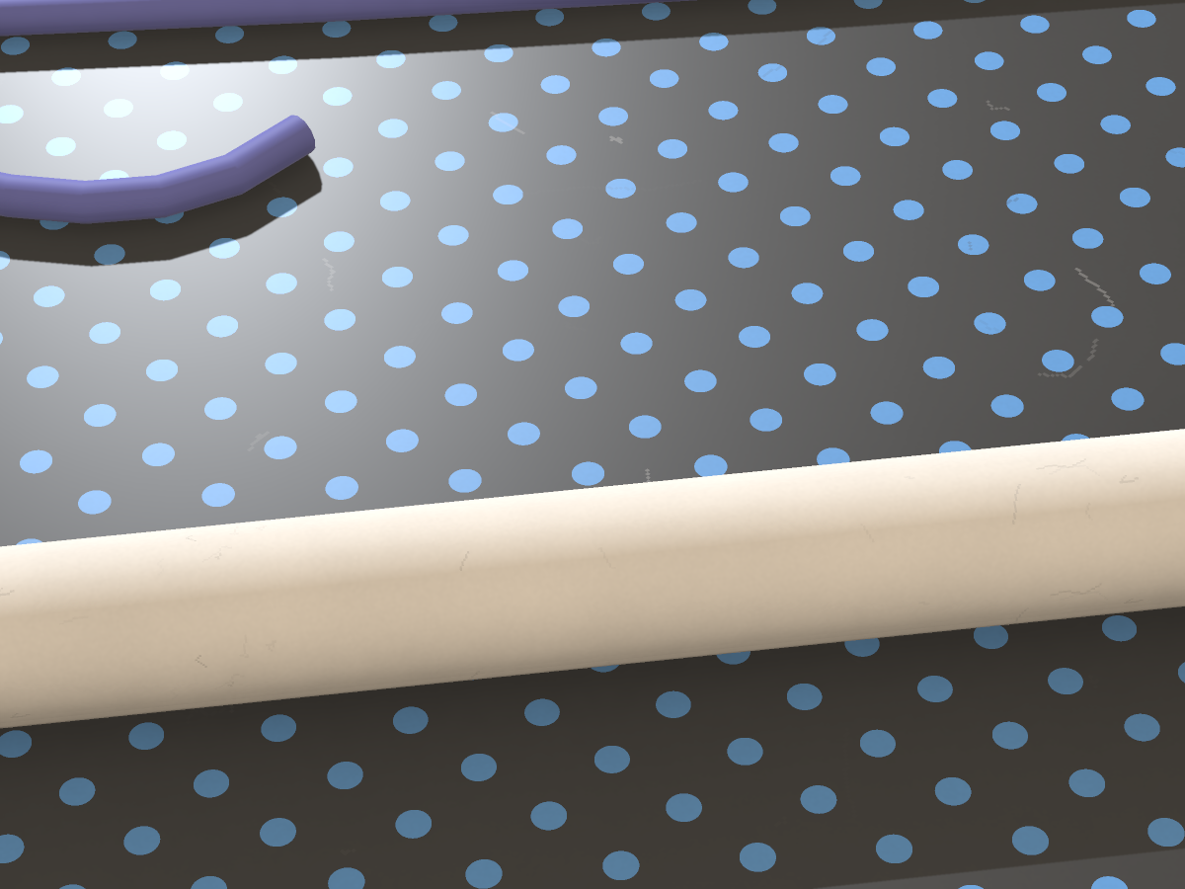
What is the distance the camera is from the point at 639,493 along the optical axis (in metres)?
0.46

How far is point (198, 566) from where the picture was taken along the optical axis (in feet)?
1.48

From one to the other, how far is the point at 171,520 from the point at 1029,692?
12.7 centimetres

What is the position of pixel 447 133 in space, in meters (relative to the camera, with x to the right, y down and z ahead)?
(-0.024, -0.051, 0.554)

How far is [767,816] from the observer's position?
452 millimetres

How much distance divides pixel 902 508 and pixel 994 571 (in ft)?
0.05

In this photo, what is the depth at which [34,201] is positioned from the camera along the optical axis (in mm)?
536

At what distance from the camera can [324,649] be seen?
45.2cm

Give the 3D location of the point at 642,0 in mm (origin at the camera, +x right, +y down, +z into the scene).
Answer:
(9, -76, 574)

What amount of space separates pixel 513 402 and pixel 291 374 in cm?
3.5

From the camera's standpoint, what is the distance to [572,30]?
0.57 m

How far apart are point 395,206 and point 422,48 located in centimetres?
4.1

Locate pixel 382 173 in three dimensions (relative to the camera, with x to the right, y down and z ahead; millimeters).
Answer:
(-34, -44, 547)

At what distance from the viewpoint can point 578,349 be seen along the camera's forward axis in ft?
1.70

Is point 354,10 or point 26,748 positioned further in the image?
point 354,10

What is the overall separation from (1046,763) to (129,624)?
0.12 m

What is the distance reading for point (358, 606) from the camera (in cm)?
45.1

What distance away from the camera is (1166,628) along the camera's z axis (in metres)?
0.47
